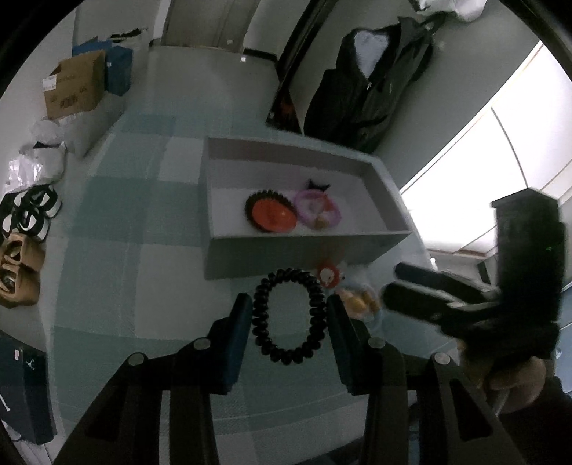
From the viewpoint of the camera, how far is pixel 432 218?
0.614 m

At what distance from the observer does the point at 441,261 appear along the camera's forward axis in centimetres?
102.8

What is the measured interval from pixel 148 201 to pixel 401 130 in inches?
21.86

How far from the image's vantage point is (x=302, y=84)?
1.029 m

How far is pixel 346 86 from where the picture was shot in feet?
1.424

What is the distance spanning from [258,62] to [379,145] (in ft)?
6.104

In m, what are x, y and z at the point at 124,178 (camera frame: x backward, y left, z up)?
(-0.176, 0.158, 0.055)

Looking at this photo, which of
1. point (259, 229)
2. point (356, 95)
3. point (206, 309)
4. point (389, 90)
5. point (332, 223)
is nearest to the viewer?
point (206, 309)

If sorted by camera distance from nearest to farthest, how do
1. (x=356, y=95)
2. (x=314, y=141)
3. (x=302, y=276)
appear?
(x=302, y=276), (x=314, y=141), (x=356, y=95)

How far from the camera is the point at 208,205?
13.0 cm

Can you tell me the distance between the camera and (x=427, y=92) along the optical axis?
0.382m

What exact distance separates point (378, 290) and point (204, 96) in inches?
51.33

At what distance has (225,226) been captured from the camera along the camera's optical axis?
0.193 m

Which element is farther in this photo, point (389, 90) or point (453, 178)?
point (453, 178)

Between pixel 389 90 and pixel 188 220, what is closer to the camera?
pixel 188 220

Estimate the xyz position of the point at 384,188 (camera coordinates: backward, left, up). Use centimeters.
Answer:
(-22.3, -10.5, 4.8)

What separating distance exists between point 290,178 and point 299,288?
11.2 cm

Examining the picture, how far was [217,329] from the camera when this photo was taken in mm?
87

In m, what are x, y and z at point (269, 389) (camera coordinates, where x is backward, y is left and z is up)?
(-0.134, 0.012, -0.113)

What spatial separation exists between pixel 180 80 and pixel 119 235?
1450 millimetres

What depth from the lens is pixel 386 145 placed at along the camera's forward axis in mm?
522

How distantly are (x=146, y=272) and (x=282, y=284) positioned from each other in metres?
0.111

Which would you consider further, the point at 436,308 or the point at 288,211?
the point at 288,211
